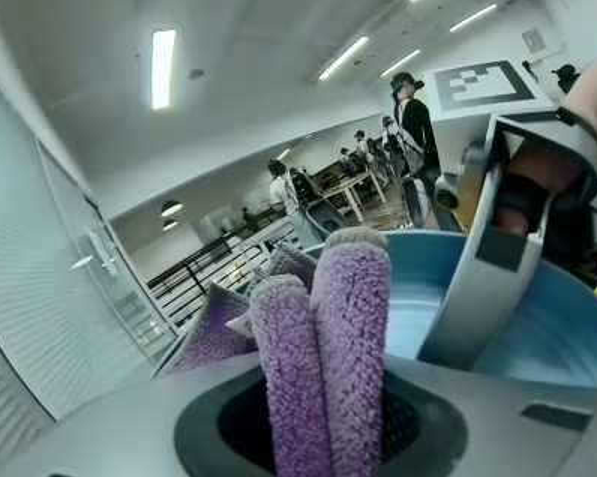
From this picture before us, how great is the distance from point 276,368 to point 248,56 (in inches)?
188.19

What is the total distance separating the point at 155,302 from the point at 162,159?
2.274 meters

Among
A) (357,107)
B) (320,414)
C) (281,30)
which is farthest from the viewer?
(357,107)

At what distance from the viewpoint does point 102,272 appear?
143.8cm

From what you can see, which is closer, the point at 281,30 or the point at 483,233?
the point at 483,233

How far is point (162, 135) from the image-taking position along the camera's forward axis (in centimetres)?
335.4

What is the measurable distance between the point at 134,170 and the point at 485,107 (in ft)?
13.781

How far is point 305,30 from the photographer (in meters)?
3.265

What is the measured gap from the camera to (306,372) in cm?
7.5

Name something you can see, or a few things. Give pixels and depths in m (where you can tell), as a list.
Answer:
- plate (546, 341)
- cloth (329, 378): 0.075 m

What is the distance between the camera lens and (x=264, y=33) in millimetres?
3002

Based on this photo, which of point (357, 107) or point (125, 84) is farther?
point (357, 107)

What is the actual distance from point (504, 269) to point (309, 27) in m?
4.991

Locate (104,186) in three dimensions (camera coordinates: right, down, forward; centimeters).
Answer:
(-299.3, -77.5, 285.2)

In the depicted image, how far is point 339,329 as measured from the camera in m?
0.074

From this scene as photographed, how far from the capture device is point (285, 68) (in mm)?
4202

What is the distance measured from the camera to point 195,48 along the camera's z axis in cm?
263.6

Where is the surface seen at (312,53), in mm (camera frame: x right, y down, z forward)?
(261, -3966, 4007)
